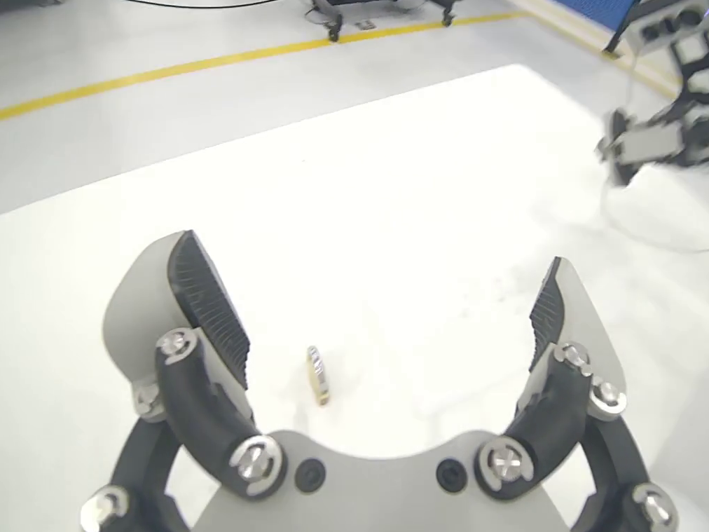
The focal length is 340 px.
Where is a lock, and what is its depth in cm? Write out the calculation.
Pixel: (319, 374)
Edges: (310, 345), (323, 405)
Apparent span = √((323 − 310)² + (405 − 345)²) = 61 px
Real span ≈ 5.3 cm
Distance from the camera = focal length × real span / apparent span = 340 × 5.3 / 61 = 29.5 cm
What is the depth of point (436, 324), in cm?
35.7
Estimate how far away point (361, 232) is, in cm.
40.7
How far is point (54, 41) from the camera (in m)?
1.67
